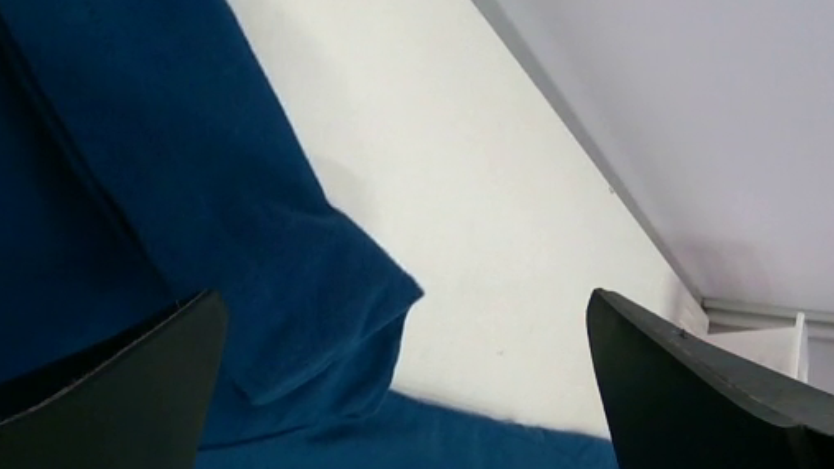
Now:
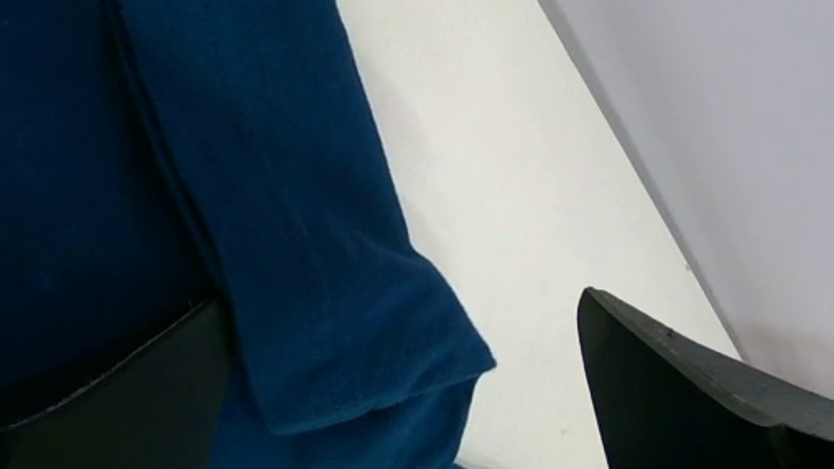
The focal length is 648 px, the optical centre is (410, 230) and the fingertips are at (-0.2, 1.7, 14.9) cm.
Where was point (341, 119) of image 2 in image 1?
[241, 98]
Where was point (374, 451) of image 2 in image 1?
[314, 390]
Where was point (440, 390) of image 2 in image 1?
[381, 328]
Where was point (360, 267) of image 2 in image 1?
[275, 232]
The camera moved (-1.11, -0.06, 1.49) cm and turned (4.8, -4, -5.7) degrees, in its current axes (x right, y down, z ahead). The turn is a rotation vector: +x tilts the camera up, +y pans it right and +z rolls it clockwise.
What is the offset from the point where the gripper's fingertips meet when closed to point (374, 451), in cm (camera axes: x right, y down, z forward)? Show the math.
In image 1: (314, 390)
Lens distortion: small
Without the rotation = (314, 390) rotated by (-4.8, 4, 5.7) degrees = (340, 439)
Shift in x = 340 - 374 = -34 px
Pixels from centre = 340 - 410 = -70 px
Depth = (focal length * move right - pixels from centre * move ahead) / shift = (648 * (-1.11) - (-70) * 1.49) / (-34) = (-719.28 - (-104.3)) / (-34) = -614.98 / (-34) = 18.1 cm
Right of the camera = (x - centre x) * depth / focal length = (374 - 410) * 18.1 / 648 = -1.0 cm
Down from the camera = (y - centre y) * depth / focal length = (451 - 230) * 18.1 / 648 = 6.2 cm
Offset = (right, down, depth) - fingertips = (-1.0, 6.2, 18.1) - (-0.2, 1.7, 14.9) = (-0.8, 4.5, 3.2) cm
Is that point where the fingertips would close? no
